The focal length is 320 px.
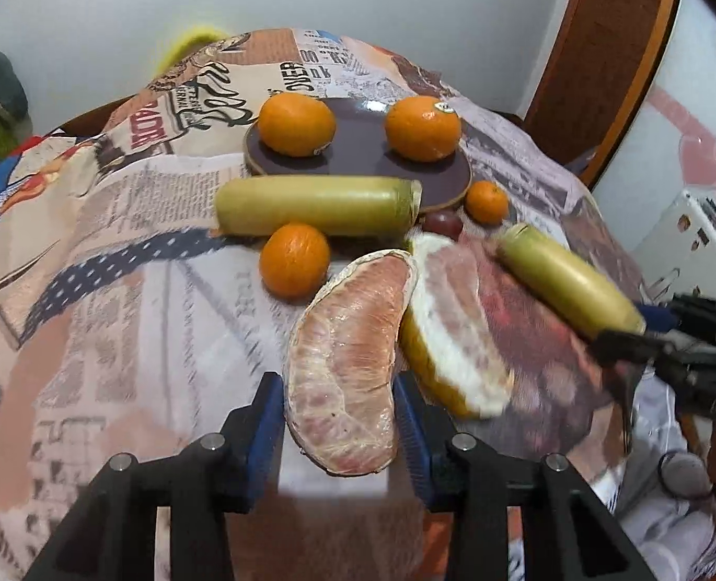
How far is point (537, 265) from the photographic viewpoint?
0.177 meters

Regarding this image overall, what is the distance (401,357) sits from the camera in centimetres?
14.5

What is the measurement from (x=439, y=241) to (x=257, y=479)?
16.6 centimetres

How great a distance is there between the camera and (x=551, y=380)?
0.481 ft

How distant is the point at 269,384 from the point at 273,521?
58mm

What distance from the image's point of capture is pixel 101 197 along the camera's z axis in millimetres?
187

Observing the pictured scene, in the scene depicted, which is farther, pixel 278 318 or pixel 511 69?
pixel 511 69

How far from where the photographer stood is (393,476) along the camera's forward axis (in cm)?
11.3

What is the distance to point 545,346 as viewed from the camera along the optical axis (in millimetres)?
160

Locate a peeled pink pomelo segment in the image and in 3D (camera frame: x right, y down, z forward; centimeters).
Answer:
(347, 360), at (-0.3, 2.5, 11.0)

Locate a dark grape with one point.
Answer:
[444, 223]

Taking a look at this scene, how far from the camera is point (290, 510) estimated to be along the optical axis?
0.331ft

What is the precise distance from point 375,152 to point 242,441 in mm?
260

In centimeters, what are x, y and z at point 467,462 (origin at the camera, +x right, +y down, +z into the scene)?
(2.7, 4.1, 6.7)

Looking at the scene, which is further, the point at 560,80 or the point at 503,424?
the point at 560,80

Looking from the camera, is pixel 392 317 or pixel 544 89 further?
pixel 544 89

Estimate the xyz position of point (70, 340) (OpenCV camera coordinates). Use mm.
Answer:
(-156, 26, 121)

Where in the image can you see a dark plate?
(366, 165)

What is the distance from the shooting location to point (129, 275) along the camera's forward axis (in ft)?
0.477

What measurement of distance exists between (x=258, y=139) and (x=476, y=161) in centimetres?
20.8

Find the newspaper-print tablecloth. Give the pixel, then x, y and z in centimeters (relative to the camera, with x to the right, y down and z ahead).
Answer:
(130, 277), at (-12.5, -0.8, 14.5)

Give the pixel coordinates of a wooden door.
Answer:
(596, 58)
